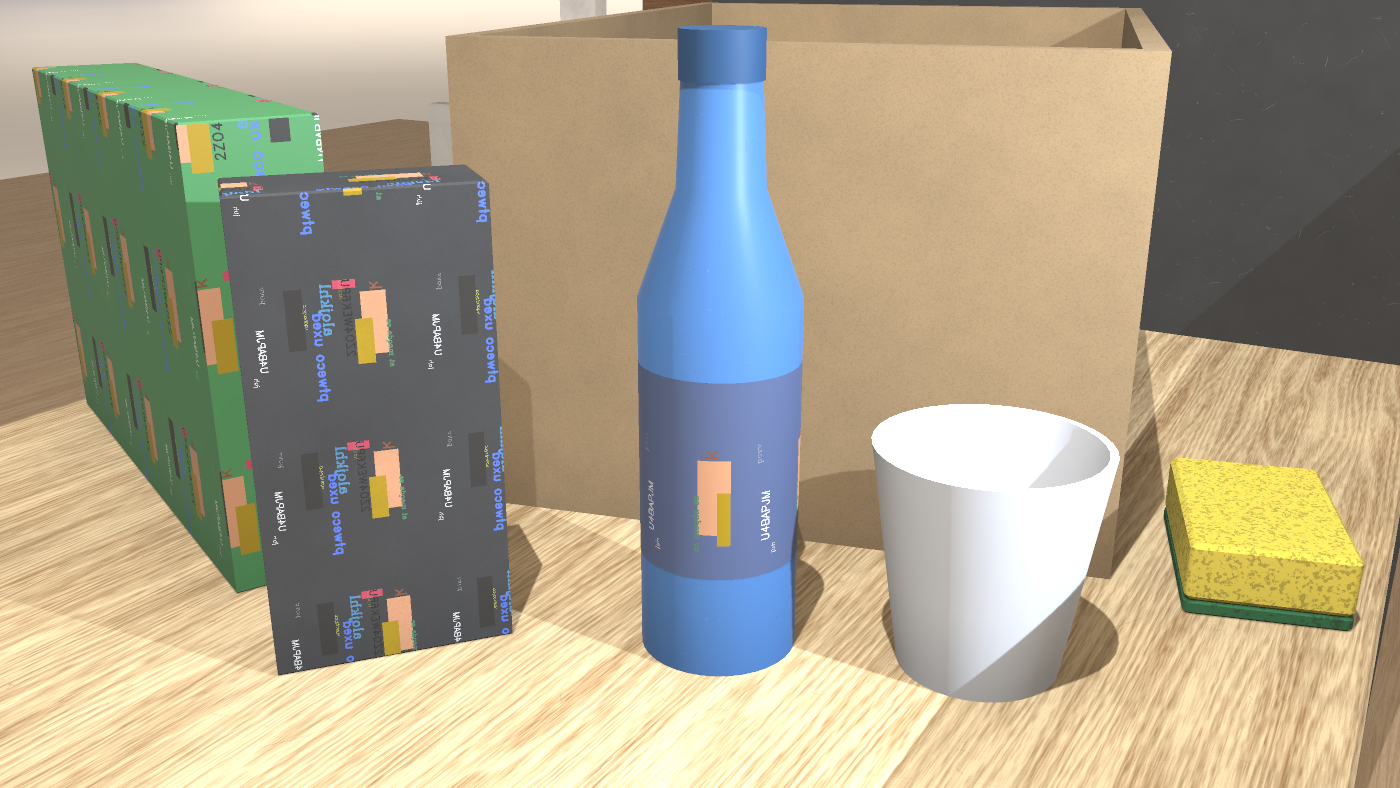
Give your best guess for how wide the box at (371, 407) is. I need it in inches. approx. 3.5 inches
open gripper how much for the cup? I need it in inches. approx. 2.9 inches
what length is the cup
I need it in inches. approx. 4.4 inches
